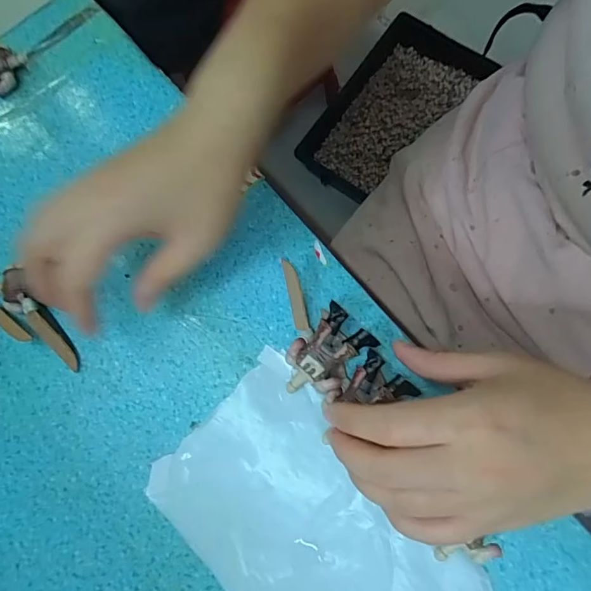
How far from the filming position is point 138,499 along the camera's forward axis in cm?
26.6

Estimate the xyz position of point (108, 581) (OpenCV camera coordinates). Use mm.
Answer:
(-111, 170, 258)

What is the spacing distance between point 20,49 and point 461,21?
0.898m

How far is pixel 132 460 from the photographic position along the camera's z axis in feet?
0.886

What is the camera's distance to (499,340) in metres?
0.388

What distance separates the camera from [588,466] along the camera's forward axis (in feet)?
0.640

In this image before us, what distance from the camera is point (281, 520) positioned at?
260 mm

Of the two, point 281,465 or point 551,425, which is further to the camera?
point 281,465

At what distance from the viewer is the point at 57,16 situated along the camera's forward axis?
0.324m

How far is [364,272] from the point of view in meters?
0.442

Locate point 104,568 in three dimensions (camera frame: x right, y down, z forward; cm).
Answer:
(-11.4, 16.3, 25.9)

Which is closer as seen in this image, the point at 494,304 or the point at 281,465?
the point at 281,465

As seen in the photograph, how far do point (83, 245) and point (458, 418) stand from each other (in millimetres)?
189

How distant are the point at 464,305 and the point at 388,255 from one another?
0.280ft

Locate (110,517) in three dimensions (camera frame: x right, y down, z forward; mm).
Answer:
(-113, 135, 264)

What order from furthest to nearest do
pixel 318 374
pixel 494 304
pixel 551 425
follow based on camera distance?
pixel 494 304
pixel 318 374
pixel 551 425

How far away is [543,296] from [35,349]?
372 mm

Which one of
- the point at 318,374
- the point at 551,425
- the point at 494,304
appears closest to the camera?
the point at 551,425

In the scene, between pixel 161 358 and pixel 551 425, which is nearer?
pixel 551 425

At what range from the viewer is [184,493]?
0.266 metres

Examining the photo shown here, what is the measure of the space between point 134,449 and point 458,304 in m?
0.295

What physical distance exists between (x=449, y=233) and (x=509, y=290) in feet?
0.243

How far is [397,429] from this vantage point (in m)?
0.208
